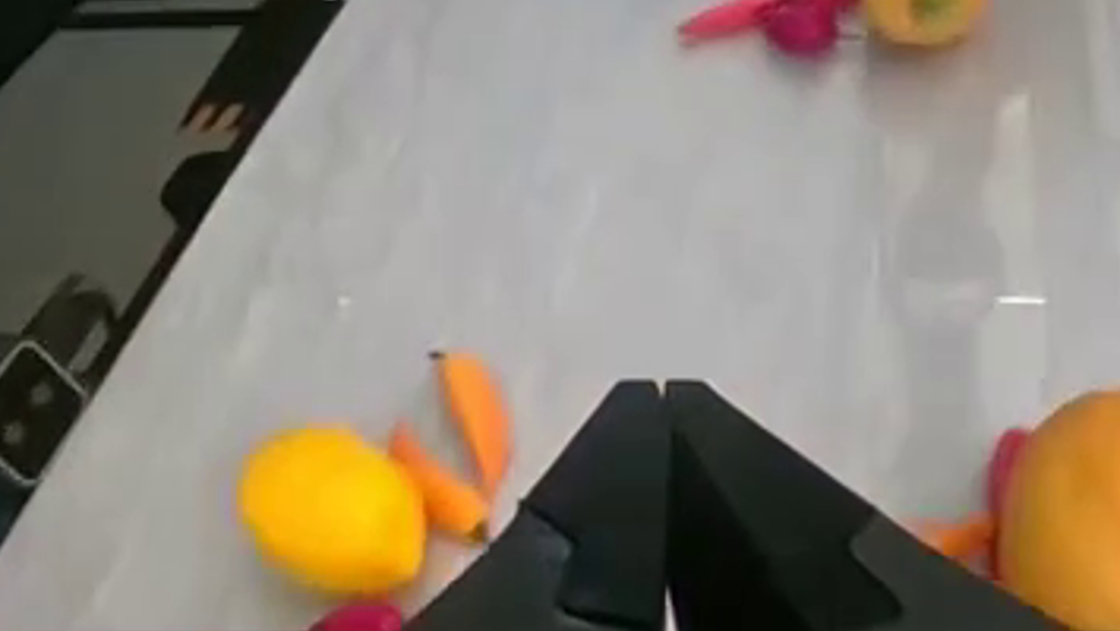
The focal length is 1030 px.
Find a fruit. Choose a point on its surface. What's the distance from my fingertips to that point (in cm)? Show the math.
Where the fingertips would meet: at (665, 420), depth ≈ 10.9 cm
Fruit: at (329, 496), depth ≈ 30.9 cm
Ahead = object depth - fingertip depth = 30.9 - 10.9 = 20.0 cm
Right of the fingertips ≈ -8.2 cm
Down from the fingertips ≈ 5.7 cm
Total distance = sqrt(ahead^2 + right^2 + down^2) = sqrt(20.0^2 + (-8.2)^2 + 5.7^2) = 22.4 cm
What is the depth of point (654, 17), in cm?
53.0
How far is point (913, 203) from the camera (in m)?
0.407
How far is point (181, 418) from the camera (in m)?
0.402
